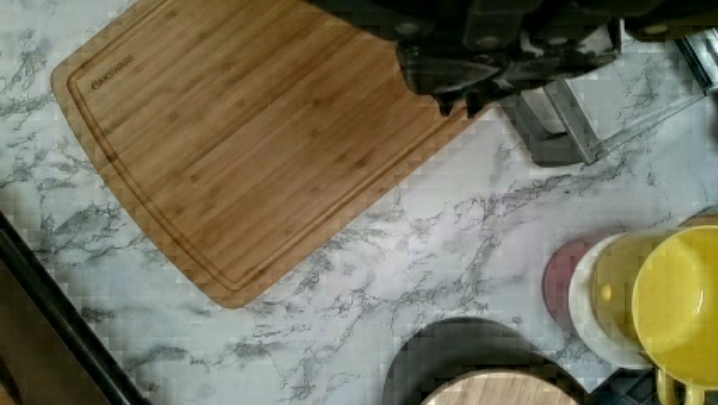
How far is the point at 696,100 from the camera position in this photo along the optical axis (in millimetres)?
507

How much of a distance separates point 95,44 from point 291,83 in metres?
0.194

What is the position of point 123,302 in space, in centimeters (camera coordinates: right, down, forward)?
(-22.9, 9.7, 51.7)

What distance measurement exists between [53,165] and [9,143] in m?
0.048

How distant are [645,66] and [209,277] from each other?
0.472 metres

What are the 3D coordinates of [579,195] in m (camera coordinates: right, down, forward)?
(0.216, -0.007, 0.510)

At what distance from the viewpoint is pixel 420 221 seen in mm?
513

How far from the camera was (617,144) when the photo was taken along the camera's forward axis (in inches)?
20.08

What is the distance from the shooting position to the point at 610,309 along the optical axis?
373 millimetres

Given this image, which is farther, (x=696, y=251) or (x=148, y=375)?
(x=148, y=375)

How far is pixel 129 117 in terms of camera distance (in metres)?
0.508

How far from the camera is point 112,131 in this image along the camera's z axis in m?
0.509

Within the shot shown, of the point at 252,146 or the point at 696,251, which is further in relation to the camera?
the point at 252,146

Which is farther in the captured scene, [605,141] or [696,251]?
[605,141]

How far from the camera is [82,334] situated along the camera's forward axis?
0.438 m

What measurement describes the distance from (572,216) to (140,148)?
1.391 ft

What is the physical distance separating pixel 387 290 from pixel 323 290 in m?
0.063

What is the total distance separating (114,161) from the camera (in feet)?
1.669

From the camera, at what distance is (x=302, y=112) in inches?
19.80

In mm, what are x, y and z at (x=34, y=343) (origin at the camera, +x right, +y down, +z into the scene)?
(-275, 119, 450)

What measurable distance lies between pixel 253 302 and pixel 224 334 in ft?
0.138
